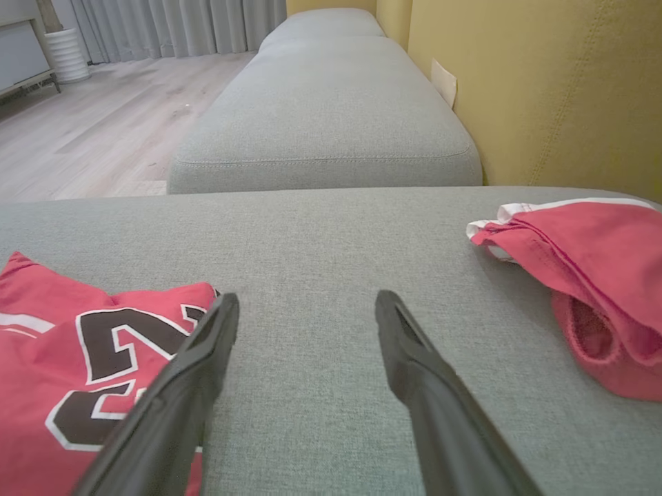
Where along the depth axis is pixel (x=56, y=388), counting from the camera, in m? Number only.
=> 0.147
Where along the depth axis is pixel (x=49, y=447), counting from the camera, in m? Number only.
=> 0.122
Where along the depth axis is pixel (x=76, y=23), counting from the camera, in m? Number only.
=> 3.112
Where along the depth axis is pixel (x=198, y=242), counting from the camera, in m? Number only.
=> 0.305
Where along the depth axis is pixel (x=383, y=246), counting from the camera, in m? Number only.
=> 0.300
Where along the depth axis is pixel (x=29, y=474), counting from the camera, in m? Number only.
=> 0.117
